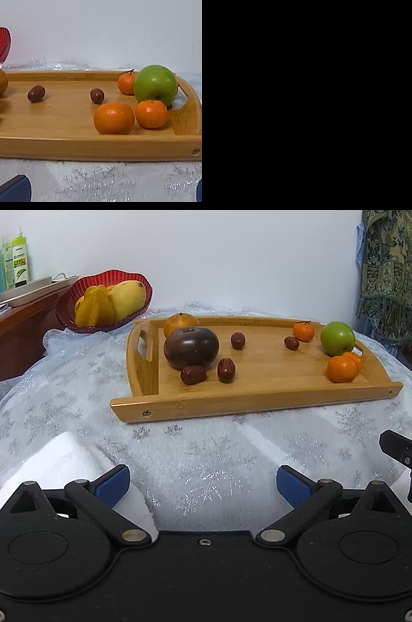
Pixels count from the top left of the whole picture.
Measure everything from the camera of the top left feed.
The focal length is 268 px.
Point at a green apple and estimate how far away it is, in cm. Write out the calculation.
Pixel: (155, 85)
Edge pixels: (134, 81), (178, 88)
Size in the image = √((178 - 134)² + (88 - 81)²) = 45 px
Physical size ≈ 5.6 cm
Depth = focal length · physical size / size in the image = 268 · 5.6 / 45 = 33.4 cm
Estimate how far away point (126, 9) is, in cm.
68.9
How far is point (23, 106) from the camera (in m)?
0.353
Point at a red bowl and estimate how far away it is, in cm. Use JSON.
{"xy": [3, 35], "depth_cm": 60.7}
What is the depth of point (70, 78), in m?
0.466
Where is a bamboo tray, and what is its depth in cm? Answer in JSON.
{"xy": [60, 144], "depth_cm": 24.0}
